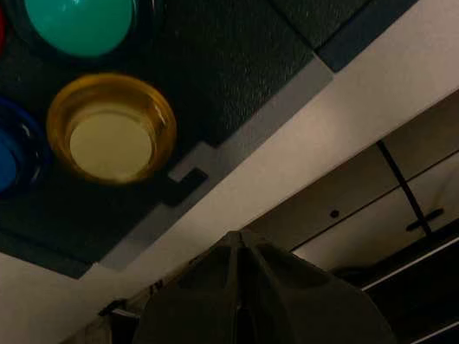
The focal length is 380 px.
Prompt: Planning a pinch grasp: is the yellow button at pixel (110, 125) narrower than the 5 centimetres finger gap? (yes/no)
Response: Yes.

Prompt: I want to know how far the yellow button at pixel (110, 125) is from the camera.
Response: 88 millimetres.

